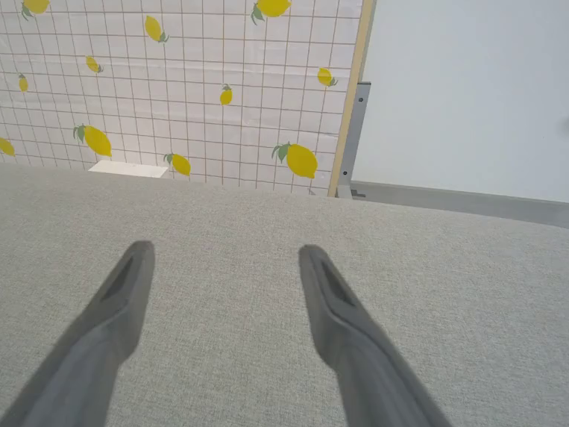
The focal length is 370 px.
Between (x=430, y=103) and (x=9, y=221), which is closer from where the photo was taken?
(x=9, y=221)

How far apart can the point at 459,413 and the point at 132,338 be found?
0.790 feet

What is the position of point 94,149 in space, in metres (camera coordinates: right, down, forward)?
(-0.548, -0.187, 1.004)

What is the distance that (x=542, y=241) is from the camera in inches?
18.06

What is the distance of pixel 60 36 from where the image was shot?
0.847 m

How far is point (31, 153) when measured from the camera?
1.024m

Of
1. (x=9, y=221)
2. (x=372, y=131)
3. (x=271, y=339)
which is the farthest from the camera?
(x=372, y=131)

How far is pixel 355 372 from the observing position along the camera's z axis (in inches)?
2.99

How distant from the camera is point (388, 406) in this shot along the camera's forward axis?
6.6 cm

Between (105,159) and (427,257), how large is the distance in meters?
0.928

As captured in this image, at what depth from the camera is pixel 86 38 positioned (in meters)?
0.848

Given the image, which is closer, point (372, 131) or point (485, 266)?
point (485, 266)

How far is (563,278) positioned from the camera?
0.400 metres

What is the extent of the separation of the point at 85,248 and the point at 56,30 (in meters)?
0.799

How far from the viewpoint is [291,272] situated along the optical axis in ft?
1.134

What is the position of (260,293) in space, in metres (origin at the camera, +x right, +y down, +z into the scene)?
(-0.020, 0.068, 0.318)

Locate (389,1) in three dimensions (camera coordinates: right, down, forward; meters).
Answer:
(0.248, -0.507, 0.941)

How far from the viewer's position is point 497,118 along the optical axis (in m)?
1.069

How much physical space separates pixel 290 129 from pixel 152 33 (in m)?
0.404

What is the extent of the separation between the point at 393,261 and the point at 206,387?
0.221m

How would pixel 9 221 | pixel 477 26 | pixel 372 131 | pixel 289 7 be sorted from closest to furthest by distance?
1. pixel 9 221
2. pixel 289 7
3. pixel 477 26
4. pixel 372 131

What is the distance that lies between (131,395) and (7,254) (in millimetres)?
206

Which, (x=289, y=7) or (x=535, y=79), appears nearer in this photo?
(x=289, y=7)
